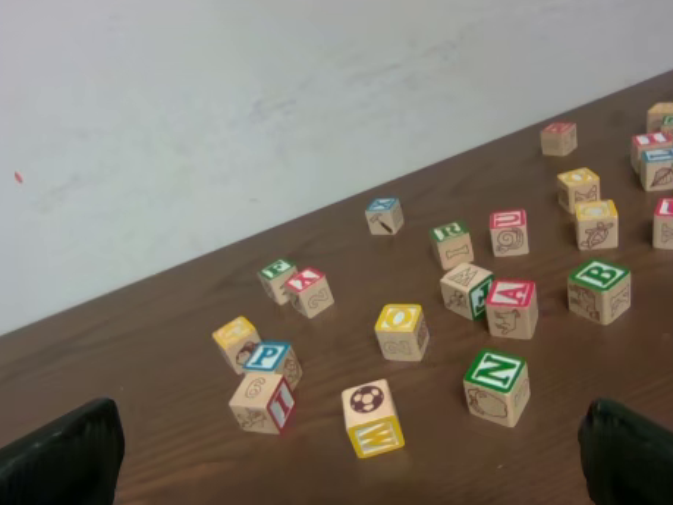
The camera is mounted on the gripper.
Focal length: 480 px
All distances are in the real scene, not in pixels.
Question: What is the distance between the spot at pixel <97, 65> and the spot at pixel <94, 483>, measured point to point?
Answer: approx. 0.536 meters

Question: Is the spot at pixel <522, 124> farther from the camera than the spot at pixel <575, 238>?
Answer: yep

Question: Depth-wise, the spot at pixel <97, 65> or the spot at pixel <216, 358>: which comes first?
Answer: the spot at pixel <216, 358>

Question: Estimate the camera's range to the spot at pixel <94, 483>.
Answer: approx. 0.088 meters

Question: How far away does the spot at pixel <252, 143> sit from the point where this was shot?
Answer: approx. 0.586 meters

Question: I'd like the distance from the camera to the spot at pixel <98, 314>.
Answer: approx. 0.566 meters

